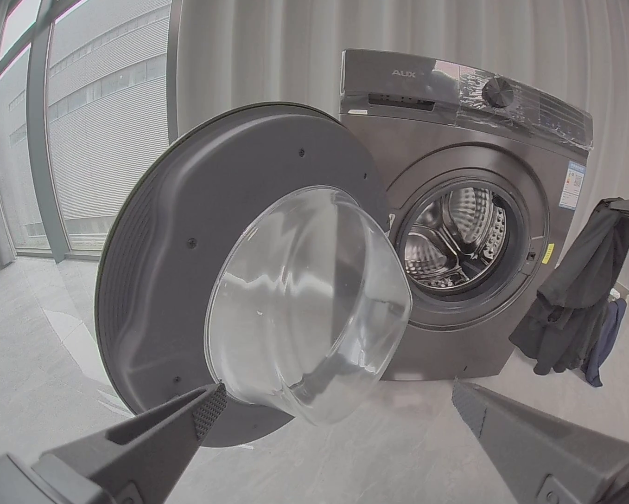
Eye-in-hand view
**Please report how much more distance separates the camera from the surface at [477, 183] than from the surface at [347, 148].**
13.7 centimeters

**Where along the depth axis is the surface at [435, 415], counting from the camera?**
54.0 centimeters

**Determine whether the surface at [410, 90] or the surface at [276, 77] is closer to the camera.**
the surface at [410, 90]

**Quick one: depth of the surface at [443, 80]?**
33.5 centimeters

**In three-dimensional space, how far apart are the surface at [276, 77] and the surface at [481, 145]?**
75.6 centimeters

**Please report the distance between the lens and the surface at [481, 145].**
37.4 centimeters

